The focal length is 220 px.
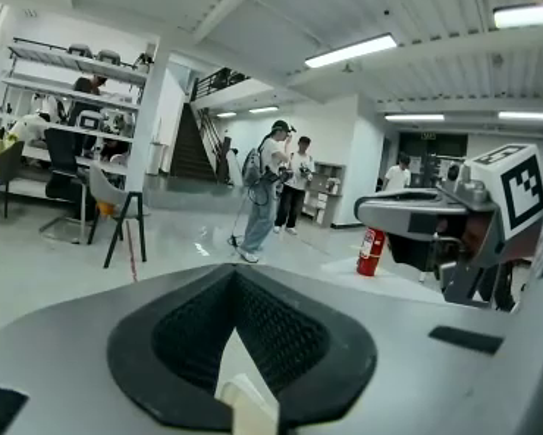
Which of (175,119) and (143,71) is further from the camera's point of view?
(175,119)

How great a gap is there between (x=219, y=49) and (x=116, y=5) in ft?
5.73

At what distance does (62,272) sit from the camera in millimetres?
1184

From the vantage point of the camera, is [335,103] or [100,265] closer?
[100,265]

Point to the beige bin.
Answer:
(251,421)

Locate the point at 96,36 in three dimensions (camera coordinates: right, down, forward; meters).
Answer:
(-4.522, -4.567, 3.365)

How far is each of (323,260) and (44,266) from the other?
2.84m

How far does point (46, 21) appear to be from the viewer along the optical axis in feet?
8.11

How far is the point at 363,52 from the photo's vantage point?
1995 mm

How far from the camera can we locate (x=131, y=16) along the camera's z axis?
6.112 feet

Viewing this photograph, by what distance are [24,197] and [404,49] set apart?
529.8 cm

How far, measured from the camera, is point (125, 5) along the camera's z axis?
166.1 cm

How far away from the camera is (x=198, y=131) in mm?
6176

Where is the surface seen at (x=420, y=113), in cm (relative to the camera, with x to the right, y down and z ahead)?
(292.7, -177.8, 365.2)

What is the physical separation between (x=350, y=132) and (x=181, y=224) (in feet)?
12.02

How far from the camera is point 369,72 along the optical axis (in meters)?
3.18

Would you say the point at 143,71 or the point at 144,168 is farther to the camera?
the point at 144,168

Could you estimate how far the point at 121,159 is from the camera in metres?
2.71
